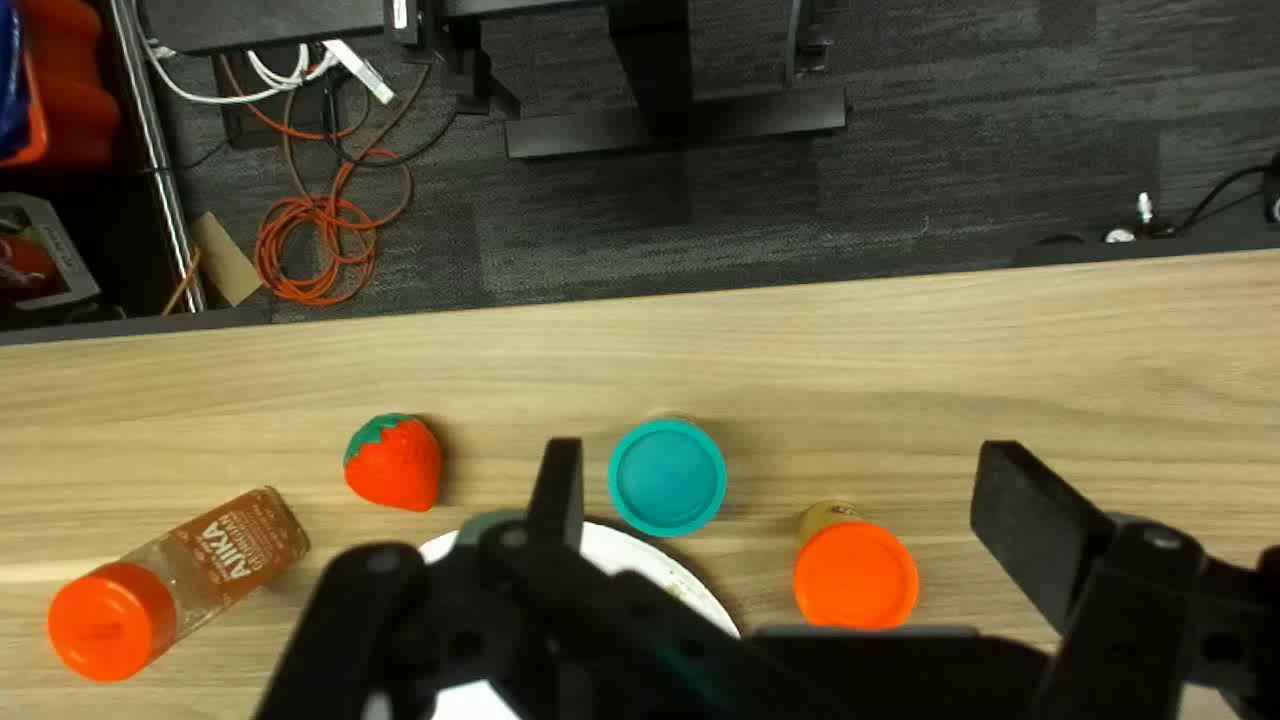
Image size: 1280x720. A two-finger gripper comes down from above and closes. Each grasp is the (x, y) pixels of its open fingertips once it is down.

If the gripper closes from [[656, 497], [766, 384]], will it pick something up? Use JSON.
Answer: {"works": false, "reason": "finger_hits_object"}

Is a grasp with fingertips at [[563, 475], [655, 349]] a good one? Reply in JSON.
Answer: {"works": false, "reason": "slips"}

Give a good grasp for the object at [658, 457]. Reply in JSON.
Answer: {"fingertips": [[594, 444], [748, 476]]}

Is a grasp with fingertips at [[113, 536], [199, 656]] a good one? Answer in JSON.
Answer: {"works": true}

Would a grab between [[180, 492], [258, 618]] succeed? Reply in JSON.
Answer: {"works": false, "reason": "slips"}

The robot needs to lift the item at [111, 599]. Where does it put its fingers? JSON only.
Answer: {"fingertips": [[113, 533], [198, 660]]}

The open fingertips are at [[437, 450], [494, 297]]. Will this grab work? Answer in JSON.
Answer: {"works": false, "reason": "finger_hits_object"}

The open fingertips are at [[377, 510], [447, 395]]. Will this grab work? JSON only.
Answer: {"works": true}

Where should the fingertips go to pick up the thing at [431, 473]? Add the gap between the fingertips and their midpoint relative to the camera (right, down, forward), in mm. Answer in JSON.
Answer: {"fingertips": [[374, 395], [453, 515]], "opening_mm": 71, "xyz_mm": [-114, 46, 365]}

